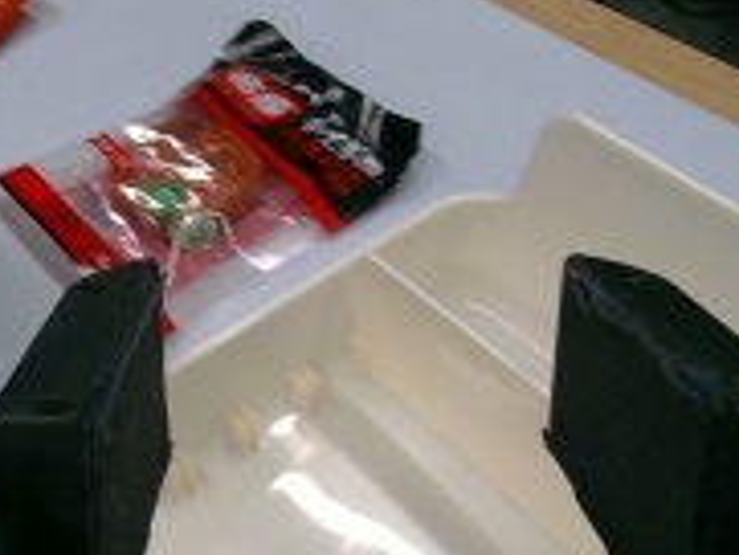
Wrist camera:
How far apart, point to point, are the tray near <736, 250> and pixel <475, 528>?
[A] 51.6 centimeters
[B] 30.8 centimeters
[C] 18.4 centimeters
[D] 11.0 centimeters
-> D
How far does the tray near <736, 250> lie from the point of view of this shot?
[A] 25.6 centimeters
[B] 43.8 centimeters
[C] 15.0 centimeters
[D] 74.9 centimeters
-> A
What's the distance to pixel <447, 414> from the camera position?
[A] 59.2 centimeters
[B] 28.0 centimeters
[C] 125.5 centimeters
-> B
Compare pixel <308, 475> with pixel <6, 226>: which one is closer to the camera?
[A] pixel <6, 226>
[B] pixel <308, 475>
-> B
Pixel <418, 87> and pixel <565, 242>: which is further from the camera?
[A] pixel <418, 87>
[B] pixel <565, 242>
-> A
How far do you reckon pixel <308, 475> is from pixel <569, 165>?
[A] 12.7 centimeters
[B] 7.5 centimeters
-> A
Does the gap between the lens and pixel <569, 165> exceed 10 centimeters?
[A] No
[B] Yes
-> B
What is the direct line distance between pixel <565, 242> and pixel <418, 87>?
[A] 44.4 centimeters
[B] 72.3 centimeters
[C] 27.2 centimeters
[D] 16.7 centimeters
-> D
